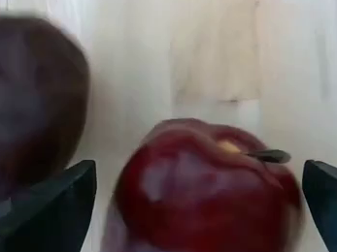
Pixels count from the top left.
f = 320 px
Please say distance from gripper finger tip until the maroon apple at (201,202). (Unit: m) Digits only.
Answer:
0.020
